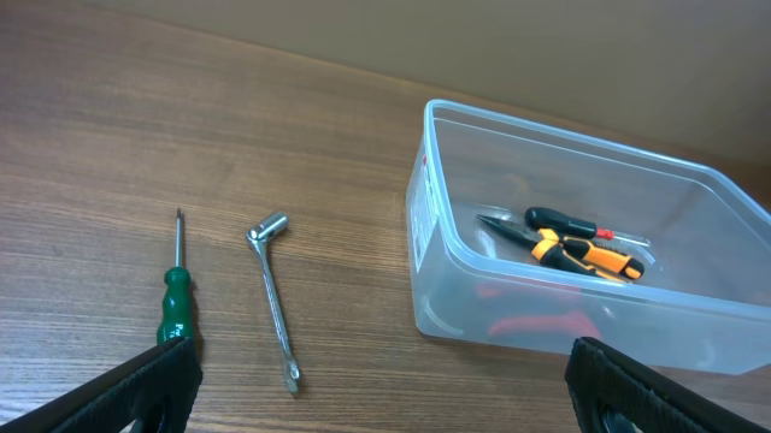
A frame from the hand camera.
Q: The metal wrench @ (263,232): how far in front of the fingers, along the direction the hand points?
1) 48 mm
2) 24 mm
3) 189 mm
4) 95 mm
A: 3)
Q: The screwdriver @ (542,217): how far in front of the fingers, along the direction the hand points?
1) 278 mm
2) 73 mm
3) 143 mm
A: 1)
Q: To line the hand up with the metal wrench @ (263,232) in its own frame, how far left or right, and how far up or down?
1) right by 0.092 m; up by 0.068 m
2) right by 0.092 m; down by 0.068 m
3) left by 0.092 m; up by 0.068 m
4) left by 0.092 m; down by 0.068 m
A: 4)
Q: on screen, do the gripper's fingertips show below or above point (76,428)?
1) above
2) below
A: 1)
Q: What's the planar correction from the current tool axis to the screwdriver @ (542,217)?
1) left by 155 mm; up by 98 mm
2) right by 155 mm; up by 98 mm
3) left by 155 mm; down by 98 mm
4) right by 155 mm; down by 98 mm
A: 4)
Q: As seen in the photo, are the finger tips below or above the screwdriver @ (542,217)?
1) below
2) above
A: 1)
